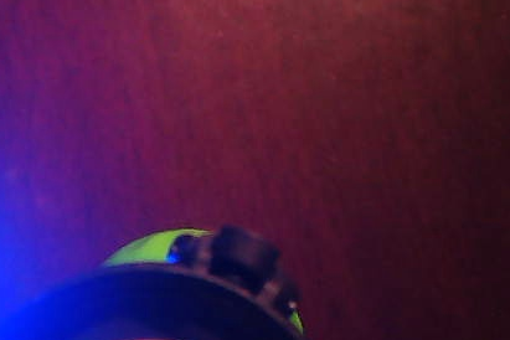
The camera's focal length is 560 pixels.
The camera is 24.0 centimetres above the table.
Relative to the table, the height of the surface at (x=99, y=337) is 15.4 centimetres.
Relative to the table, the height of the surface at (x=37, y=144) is 0.0 centimetres.
